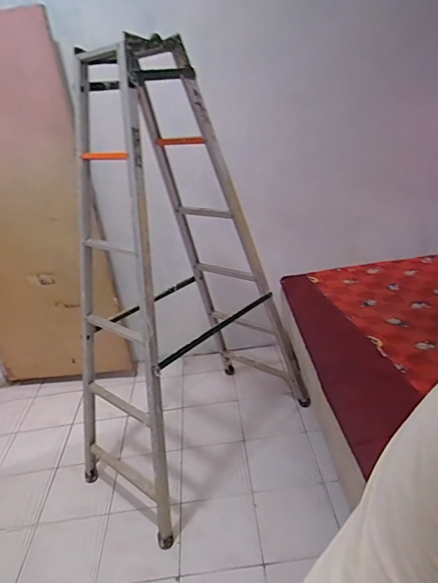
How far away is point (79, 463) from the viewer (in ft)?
6.96

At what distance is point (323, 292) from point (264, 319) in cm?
31.8

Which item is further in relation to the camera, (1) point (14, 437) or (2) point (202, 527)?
(1) point (14, 437)

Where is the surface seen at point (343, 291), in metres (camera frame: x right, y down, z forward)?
(0.598, -0.002, 2.064)

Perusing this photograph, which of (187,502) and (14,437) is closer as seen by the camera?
(187,502)

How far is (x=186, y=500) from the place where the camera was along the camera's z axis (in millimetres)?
1843

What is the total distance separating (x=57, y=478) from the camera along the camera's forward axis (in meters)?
2.08

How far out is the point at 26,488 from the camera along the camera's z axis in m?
2.06

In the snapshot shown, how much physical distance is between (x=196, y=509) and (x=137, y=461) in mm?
474

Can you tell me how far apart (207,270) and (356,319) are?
0.73 meters

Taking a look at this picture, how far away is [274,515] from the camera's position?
68.55 inches

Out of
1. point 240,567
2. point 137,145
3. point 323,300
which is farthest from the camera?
point 323,300

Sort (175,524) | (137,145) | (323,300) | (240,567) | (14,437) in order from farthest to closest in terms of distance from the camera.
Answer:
(14,437) > (323,300) > (175,524) > (240,567) > (137,145)

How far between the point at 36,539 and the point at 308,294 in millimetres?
1553

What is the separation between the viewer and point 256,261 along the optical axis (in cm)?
188.1

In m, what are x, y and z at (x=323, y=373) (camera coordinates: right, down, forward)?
(0.386, 0.305, 1.589)

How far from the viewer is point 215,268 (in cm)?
207.7

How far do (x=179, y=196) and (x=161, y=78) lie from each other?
639 millimetres

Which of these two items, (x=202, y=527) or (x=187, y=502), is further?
(x=187, y=502)

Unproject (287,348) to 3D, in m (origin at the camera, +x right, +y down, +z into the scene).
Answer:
(0.334, 0.277, 2.103)

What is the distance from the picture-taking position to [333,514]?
1.72 meters

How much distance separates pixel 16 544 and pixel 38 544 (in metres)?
0.16

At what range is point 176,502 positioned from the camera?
72.49 inches
